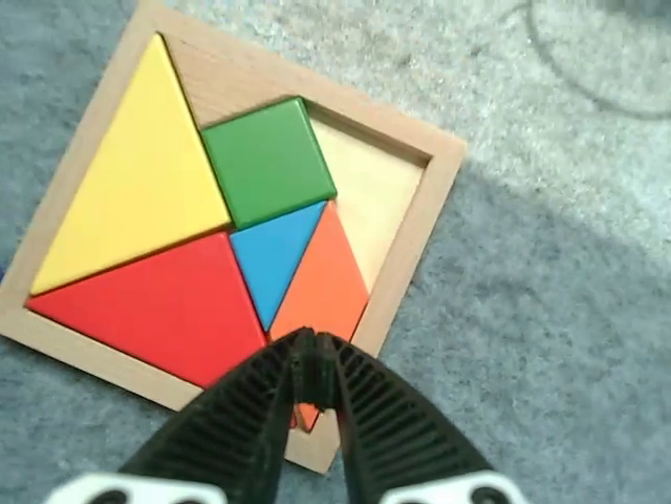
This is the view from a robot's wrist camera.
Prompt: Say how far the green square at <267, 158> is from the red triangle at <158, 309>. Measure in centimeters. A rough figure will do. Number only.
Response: 6

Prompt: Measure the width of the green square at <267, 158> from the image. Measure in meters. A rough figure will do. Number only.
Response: 0.03

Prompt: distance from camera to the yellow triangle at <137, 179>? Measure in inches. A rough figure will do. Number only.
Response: 6

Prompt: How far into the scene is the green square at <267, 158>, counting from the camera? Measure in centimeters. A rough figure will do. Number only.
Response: 16

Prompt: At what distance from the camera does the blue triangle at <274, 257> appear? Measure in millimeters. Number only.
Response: 155

